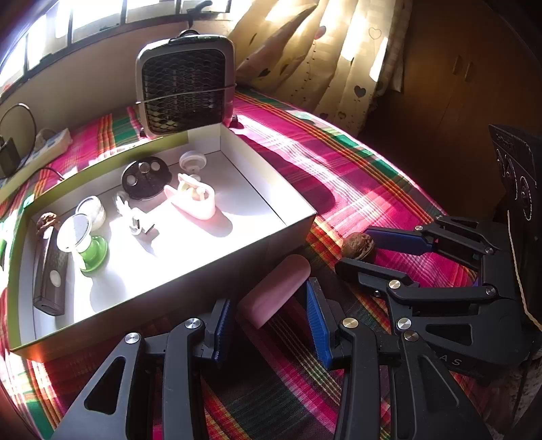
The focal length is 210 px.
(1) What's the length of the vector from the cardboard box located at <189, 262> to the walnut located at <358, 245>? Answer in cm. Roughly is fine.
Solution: about 12 cm
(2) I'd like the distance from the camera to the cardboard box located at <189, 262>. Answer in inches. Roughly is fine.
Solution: about 5 in
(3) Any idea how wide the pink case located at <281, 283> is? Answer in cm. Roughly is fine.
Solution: about 2 cm
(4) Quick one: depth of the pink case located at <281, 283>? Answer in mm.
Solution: about 113 mm
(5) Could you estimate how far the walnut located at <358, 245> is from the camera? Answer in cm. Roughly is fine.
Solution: about 13 cm
